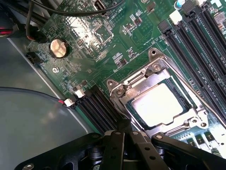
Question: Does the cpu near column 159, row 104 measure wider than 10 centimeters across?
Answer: nope

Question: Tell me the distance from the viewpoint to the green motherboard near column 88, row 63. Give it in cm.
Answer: 15.8

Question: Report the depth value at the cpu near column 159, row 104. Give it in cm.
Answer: 14.6

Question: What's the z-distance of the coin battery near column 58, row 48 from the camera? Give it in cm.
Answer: 15.5

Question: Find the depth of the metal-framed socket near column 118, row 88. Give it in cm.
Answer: 15.2

